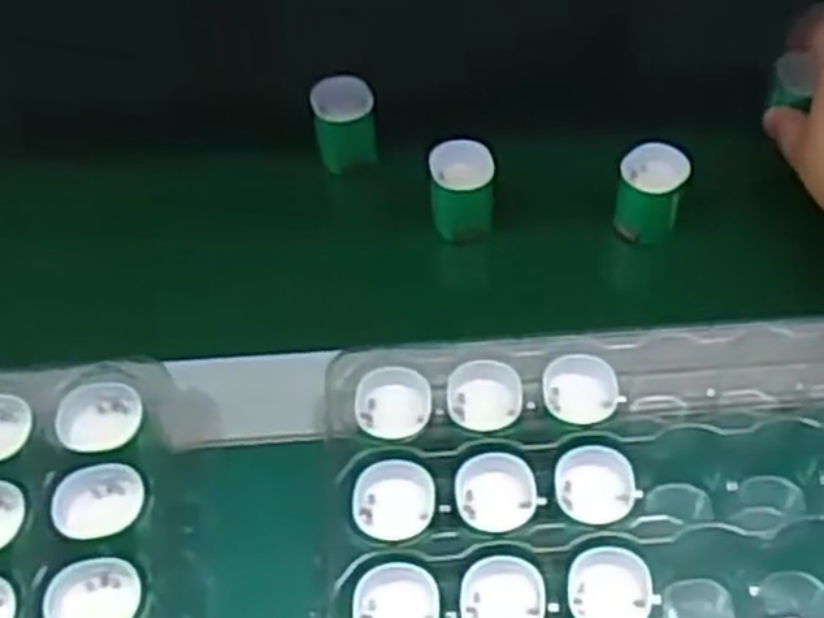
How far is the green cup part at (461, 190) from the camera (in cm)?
47.0
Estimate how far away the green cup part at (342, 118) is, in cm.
48.3
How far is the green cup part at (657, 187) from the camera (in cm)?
46.5
